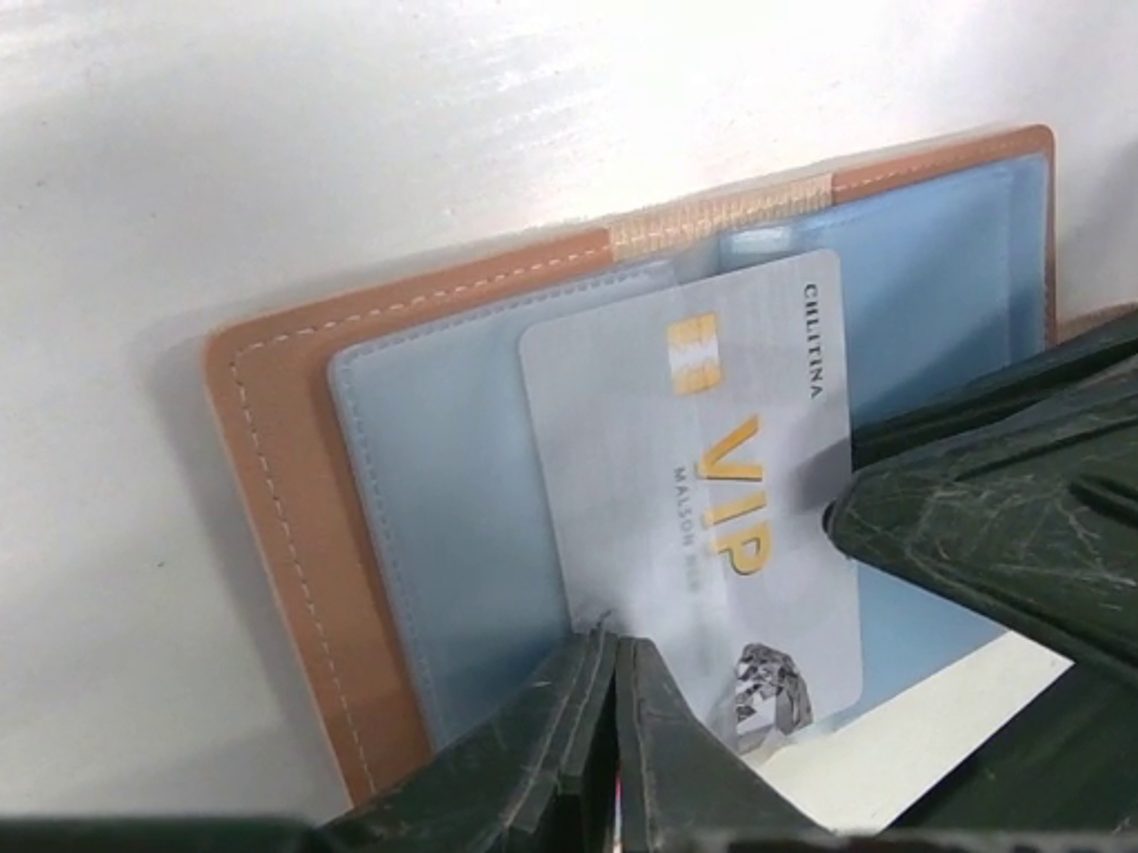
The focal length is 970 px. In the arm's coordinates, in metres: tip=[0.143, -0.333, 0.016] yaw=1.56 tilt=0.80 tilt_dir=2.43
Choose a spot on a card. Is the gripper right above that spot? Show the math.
Card: pixel (685, 383)
Where the gripper would land: (583, 632)
Error right in the image ≈ 0.015 m
Error up in the image ≈ 0.040 m
Image right, in the arm's axes = (cos(yaw), sin(yaw)) = (cos(1.56), sin(1.56)) = (0.011, 1.000)
Image up, in the arm's axes = (-sin(yaw), cos(yaw)) = (-1.000, 0.011)
Move = error right * image right + error up * image up = 0.015 * (0.011, 1.000) + 0.040 * (-1.000, 0.011) = (-0.040, 0.015) m
New position = tip + move = (0.143, -0.333) + (-0.040, 0.015) = (0.103, -0.318) m
Length of the move = sqrt((-0.040)^2 + 0.015^2) = 0.043 m
Lined up (within 0.02 m)? 0.043 >= 0.02, so no
